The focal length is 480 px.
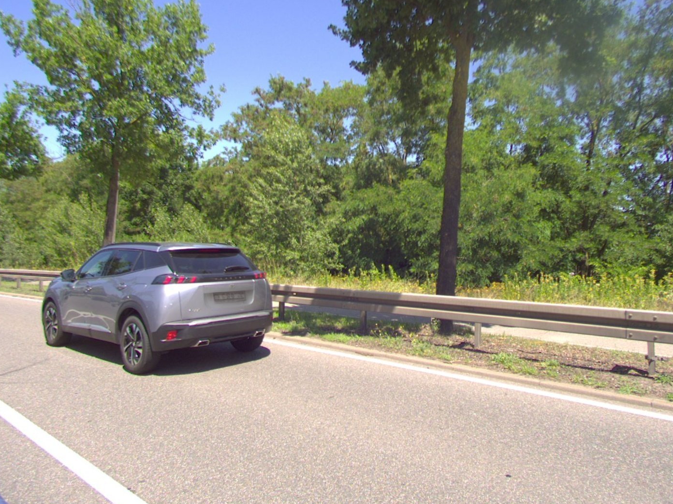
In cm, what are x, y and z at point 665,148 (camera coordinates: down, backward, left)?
(-482, -2252, -1583)

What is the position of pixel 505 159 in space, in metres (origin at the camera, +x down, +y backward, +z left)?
(-3.68, -19.34, -6.91)

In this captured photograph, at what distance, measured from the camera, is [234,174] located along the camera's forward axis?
34.2 metres

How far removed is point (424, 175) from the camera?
19.5 meters

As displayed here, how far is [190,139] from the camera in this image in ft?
46.6

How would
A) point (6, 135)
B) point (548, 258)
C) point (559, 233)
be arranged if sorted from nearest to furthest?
1. point (548, 258)
2. point (559, 233)
3. point (6, 135)

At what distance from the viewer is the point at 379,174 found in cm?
2552

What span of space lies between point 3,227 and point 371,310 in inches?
1586

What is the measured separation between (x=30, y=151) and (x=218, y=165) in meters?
11.5

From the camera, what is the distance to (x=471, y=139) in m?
20.3

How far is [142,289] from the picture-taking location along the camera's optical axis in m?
5.47

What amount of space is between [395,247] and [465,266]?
11.5m

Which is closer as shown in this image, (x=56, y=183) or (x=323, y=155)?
(x=323, y=155)

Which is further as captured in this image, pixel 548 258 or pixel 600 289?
pixel 548 258

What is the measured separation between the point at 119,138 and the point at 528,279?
44.9ft

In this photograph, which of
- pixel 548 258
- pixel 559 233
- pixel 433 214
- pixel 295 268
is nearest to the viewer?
pixel 295 268

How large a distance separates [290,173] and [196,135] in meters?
6.15

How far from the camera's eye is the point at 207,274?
4883mm

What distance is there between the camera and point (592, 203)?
17360mm

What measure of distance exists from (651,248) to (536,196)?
387 cm

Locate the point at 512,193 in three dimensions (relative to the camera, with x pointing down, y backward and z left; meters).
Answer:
(-1.92, -16.18, -5.99)

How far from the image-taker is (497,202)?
628 inches

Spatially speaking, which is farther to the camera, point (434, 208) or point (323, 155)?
point (323, 155)
